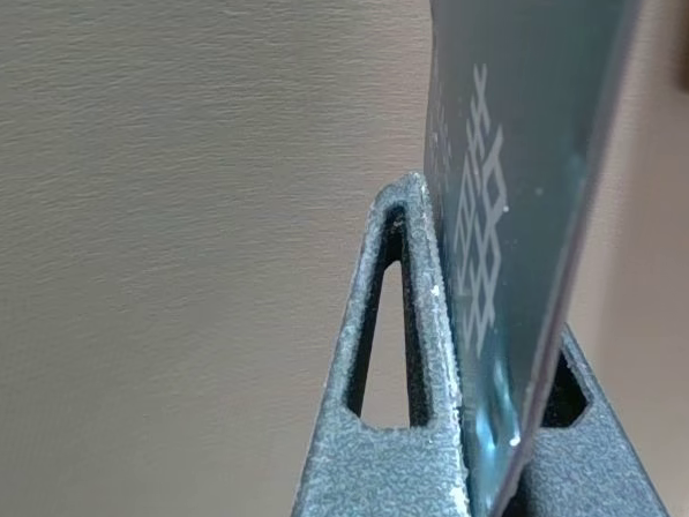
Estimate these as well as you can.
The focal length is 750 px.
i need the depth for the point at <54, 175>
Reply in plain English.
From where the picture was taken, the point at <54, 175> is about 0.160 m away.
Need depth of the point at <308, 126> from the camera. Reply in plain English.
From the viewpoint of this photo, the point at <308, 126> is 0.171 m away.
If I drew a straight line from the point at <308, 126> to the point at <54, 175>, how long would it be? Reply in plain English.
The straight-line distance between the point at <308, 126> and the point at <54, 175> is 0.056 m.
